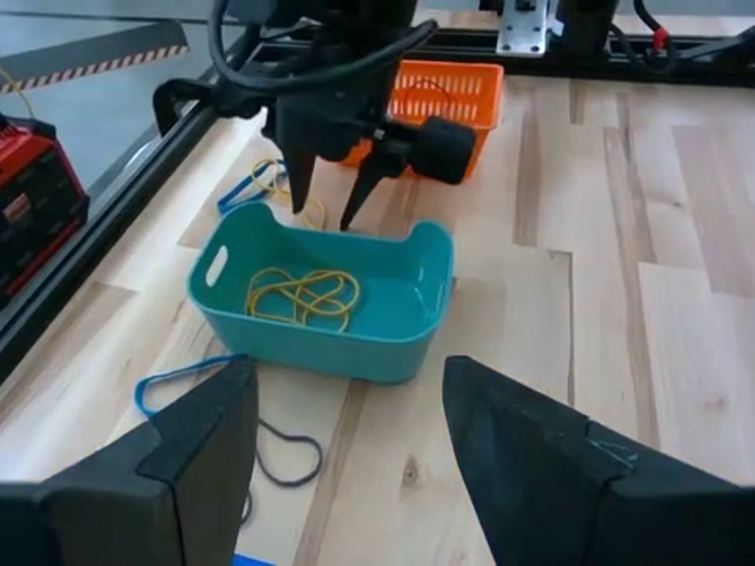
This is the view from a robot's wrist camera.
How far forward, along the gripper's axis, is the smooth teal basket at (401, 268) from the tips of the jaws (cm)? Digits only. 24.4
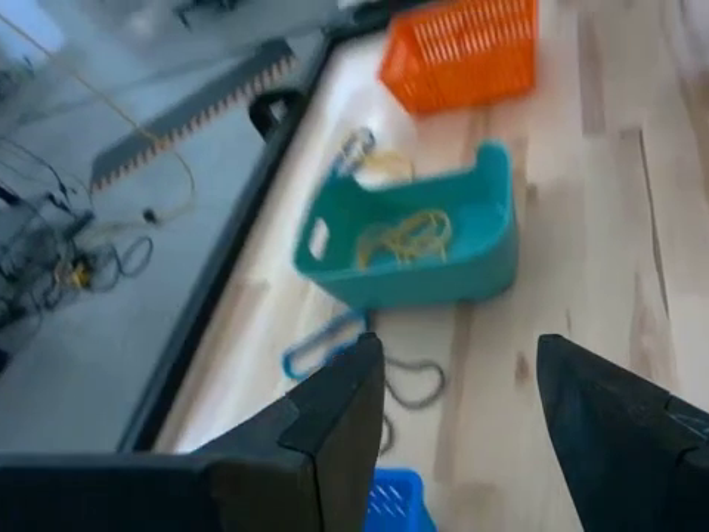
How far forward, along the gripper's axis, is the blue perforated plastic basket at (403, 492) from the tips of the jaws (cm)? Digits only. 7.8
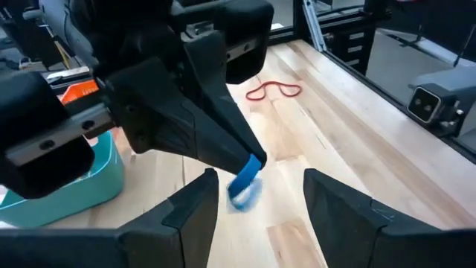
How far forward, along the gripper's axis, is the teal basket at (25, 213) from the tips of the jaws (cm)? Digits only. 13.7
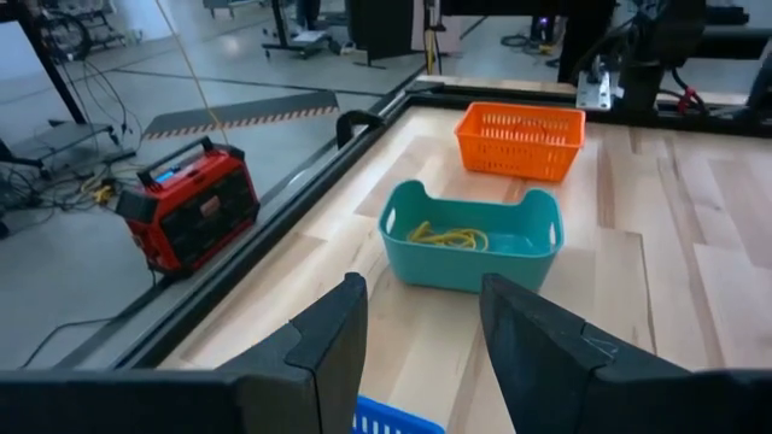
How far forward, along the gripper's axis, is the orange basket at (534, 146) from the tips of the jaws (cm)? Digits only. 37.1
